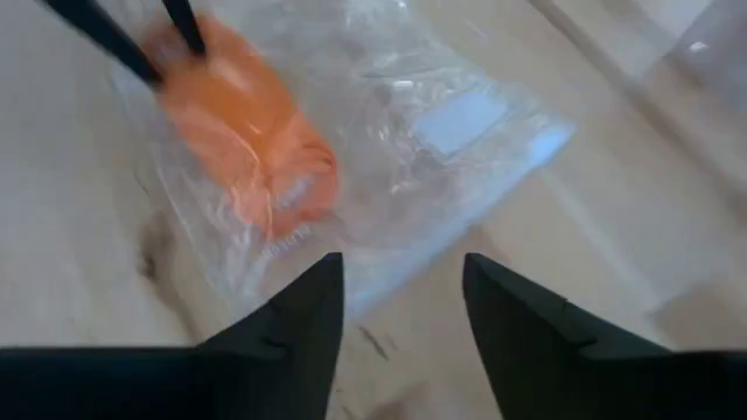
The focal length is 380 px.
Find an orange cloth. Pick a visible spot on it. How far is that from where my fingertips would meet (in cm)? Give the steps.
Where the fingertips would meet: at (409, 274), depth ≈ 10.9 cm
Orange cloth: at (255, 141), depth ≈ 15.8 cm
Forward = object depth − fingertip depth = 15.8 − 10.9 = 4.9 cm
Right of the fingertips ≈ -5.9 cm
Down from the fingertips ≈ -4.7 cm
Total distance = √(forward² + right² + down²) = √(4.9² + (-5.9)² + (-4.7)²) = 9.0 cm
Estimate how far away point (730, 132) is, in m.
0.20
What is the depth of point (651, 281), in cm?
16.1
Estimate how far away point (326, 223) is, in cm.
16.7
